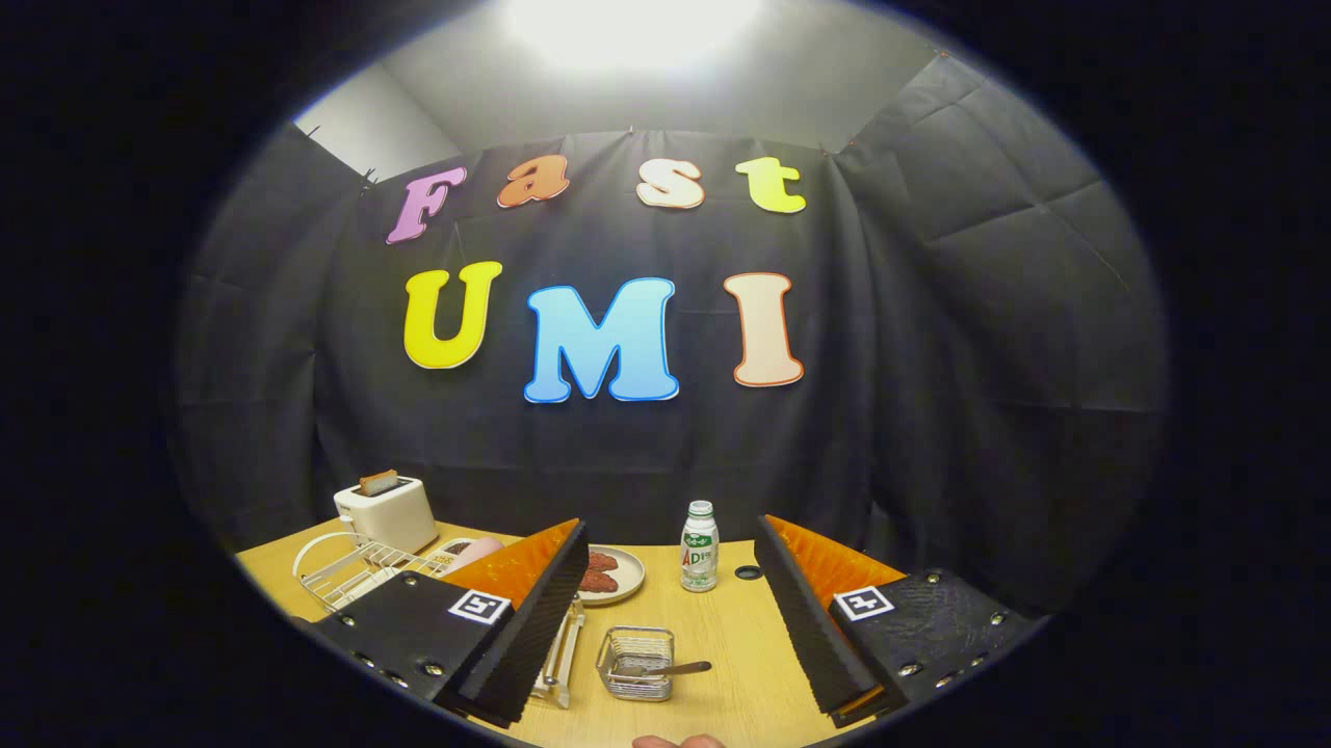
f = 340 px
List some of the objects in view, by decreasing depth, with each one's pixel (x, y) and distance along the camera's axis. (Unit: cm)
blue letter M: [632, 326], 72.0 cm
yellow letter U: [420, 342], 69.6 cm
white round plate: [629, 575], 52.5 cm
white plastic bottle: [700, 541], 46.2 cm

